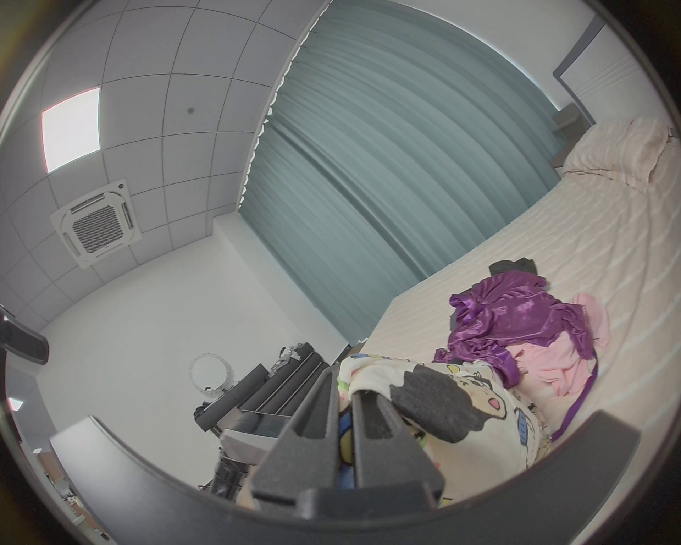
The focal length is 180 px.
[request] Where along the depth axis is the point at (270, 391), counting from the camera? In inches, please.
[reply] 71.7 in
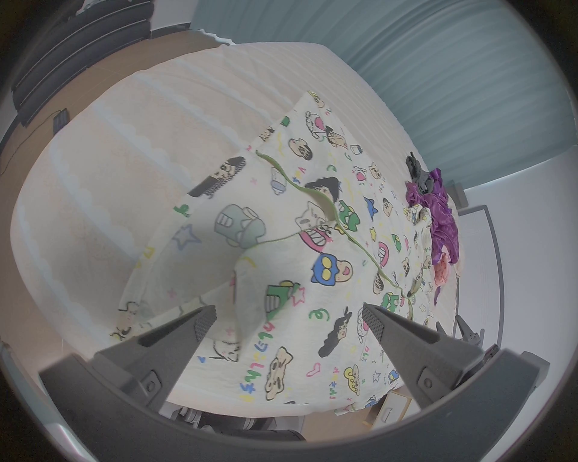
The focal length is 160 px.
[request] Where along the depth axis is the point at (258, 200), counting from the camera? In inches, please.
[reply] 6.0 in
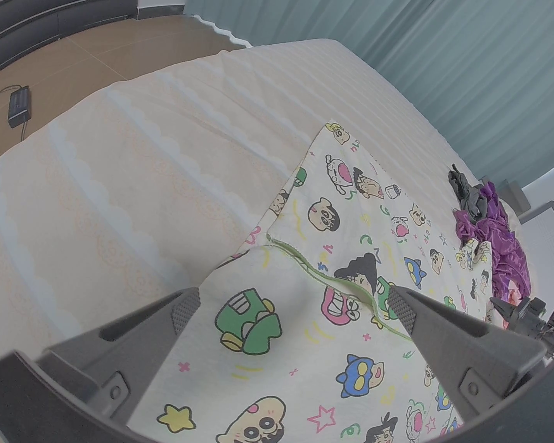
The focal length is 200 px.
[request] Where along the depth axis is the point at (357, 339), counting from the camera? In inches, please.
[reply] 6.4 in
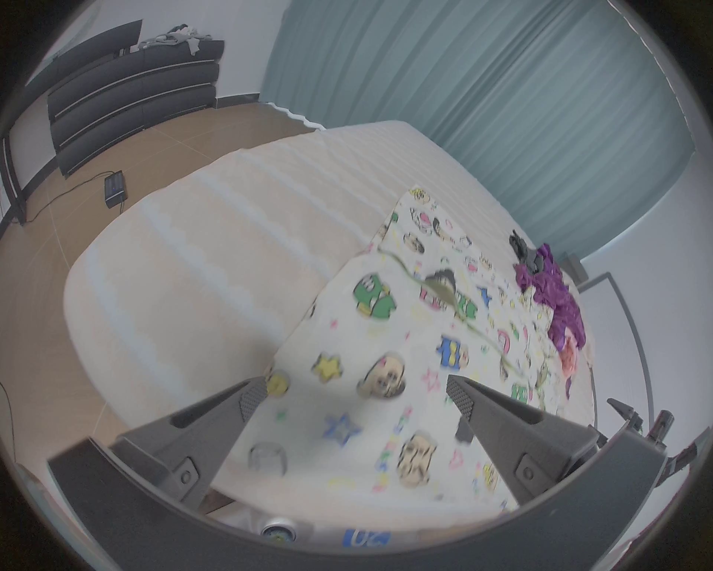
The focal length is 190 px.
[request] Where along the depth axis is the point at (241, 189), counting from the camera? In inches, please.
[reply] 7.5 in
